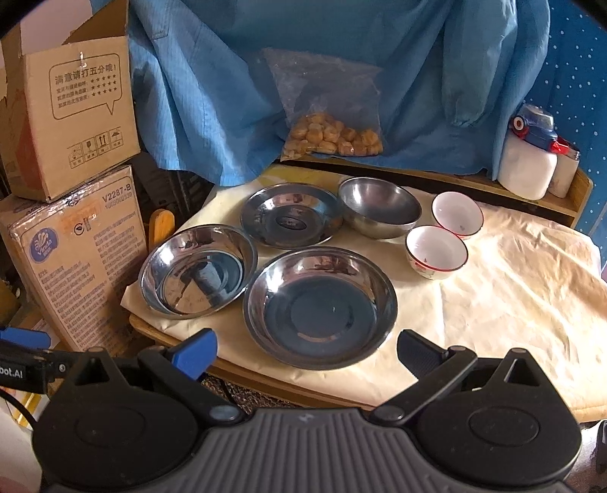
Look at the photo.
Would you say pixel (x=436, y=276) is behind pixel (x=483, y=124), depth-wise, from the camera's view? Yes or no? No
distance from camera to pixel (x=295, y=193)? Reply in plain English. Depth: 471 millimeters.
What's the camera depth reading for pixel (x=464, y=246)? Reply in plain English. It's about 341 millimeters away.
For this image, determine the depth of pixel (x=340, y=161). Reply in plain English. 469 millimeters from the camera.
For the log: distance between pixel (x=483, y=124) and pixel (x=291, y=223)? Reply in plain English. Just about 396 millimeters.
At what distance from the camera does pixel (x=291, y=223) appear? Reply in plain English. Its depth is about 444 millimeters.
